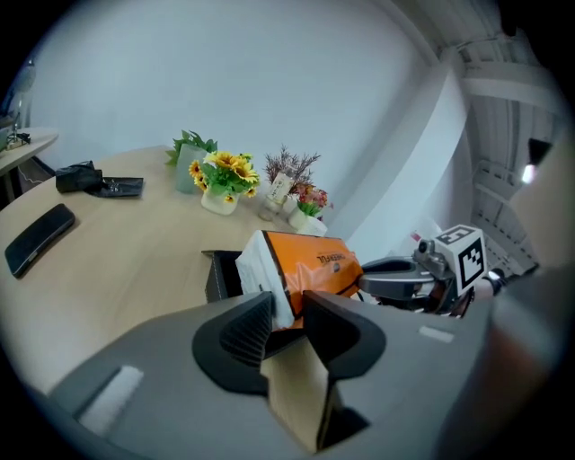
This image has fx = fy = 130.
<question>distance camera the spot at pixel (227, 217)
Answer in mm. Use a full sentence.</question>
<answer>Along the camera's viewing axis, the spot at pixel (227, 217) is 380 mm out.</answer>
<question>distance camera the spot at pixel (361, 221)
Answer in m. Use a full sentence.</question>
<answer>The estimated depth of the spot at pixel (361, 221) from the camera is 0.852 m.</answer>
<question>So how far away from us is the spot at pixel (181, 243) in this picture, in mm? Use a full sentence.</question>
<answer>The z-distance from the camera to the spot at pixel (181, 243) is 228 mm.</answer>
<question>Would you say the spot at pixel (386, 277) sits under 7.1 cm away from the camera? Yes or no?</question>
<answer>No</answer>
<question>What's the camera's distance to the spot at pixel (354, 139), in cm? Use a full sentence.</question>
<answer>In camera coordinates, the spot at pixel (354, 139) has a depth of 77.5 cm.</answer>
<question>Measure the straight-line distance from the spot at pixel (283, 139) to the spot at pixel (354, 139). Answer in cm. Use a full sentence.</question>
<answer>The distance separating the spot at pixel (283, 139) and the spot at pixel (354, 139) is roughly 48.9 cm.</answer>
